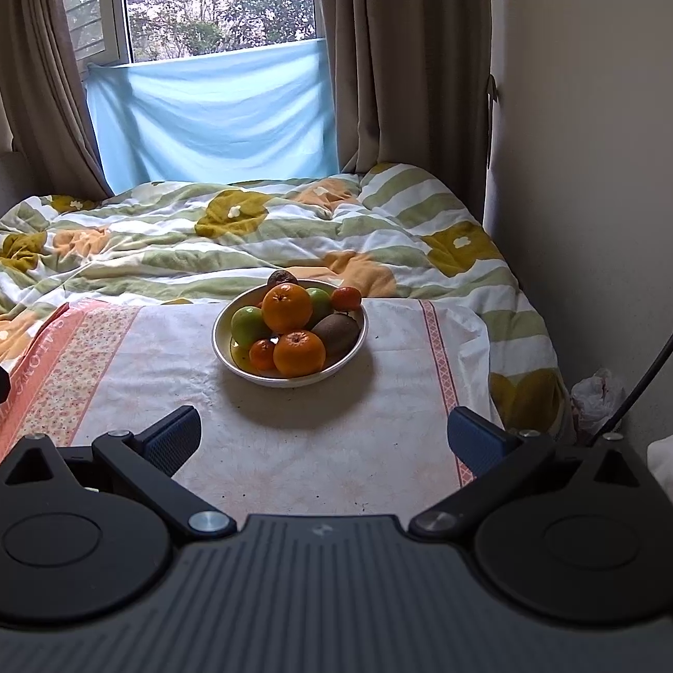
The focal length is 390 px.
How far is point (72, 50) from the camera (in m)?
1.114
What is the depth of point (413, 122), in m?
1.234
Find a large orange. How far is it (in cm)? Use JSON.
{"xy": [288, 305], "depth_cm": 44.7}
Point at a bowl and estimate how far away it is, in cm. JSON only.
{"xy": [221, 335], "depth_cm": 49.4}
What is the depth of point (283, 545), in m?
0.052
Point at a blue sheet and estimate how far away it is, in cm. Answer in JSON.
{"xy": [250, 113], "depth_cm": 147.8}
